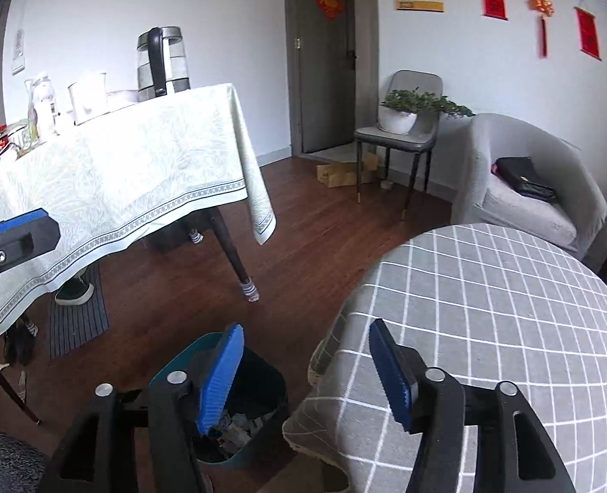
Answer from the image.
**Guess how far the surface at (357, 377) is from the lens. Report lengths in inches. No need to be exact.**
I'd estimate 7 in.

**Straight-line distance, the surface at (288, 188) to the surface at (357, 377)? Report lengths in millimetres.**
About 1671 mm.

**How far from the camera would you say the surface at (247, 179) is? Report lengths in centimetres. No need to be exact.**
The depth is 62 cm.

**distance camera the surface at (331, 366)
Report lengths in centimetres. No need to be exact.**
About 19 cm from the camera.

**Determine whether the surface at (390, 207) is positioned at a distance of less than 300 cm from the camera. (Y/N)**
Y

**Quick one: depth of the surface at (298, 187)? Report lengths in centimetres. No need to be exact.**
I'd estimate 177 cm.

